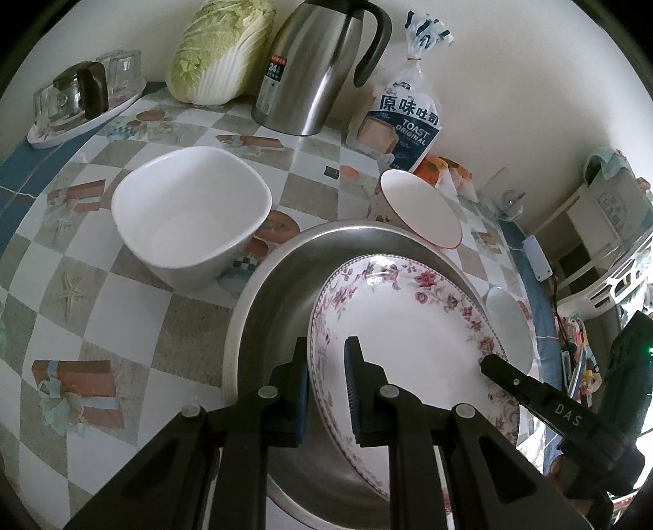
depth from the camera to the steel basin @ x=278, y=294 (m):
0.140
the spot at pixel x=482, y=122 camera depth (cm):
37.4
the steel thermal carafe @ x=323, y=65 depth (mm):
249
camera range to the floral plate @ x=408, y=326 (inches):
7.0
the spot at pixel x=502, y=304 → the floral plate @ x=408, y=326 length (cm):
17.7
